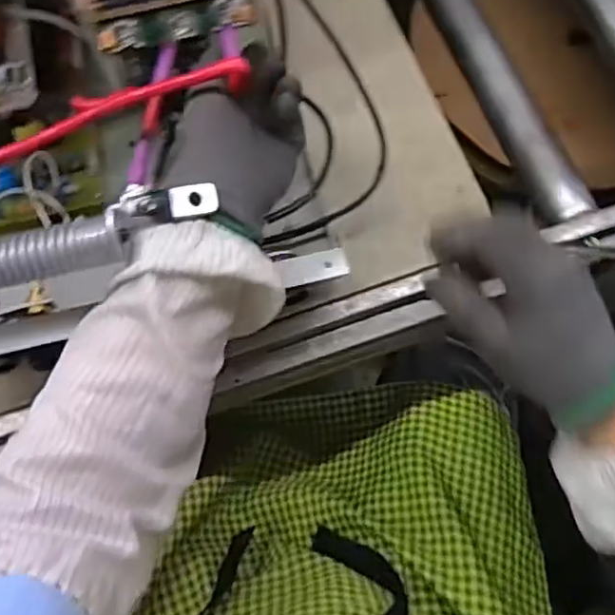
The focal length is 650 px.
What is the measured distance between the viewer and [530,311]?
36.2cm

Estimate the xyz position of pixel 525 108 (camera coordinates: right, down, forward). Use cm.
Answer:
(20.5, -18.7, 59.7)

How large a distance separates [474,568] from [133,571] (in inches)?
12.03

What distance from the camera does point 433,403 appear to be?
65.1cm

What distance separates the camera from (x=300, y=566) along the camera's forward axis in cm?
57.3

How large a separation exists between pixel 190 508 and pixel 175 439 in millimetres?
249

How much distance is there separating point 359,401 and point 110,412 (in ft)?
1.21

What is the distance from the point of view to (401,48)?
0.60 metres

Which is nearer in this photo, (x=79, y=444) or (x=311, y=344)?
(x=79, y=444)

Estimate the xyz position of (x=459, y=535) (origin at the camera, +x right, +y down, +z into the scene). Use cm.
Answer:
(12.8, 19.1, 56.0)

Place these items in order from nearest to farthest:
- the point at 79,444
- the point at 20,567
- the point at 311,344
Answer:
1. the point at 20,567
2. the point at 79,444
3. the point at 311,344

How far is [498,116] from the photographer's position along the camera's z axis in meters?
0.61

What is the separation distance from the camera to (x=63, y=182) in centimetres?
52.3

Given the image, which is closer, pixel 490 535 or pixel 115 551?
pixel 115 551

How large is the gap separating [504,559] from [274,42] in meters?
0.48

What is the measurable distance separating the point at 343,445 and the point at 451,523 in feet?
0.51

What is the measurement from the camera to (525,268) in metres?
0.36

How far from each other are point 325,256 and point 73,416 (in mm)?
198

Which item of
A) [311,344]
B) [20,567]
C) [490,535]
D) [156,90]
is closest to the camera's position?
[20,567]

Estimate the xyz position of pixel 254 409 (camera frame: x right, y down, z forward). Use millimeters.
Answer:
(-54, 103, 672)

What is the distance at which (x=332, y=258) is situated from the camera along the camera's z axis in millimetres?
459

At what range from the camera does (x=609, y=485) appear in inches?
14.18

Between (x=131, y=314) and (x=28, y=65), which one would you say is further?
(x=28, y=65)
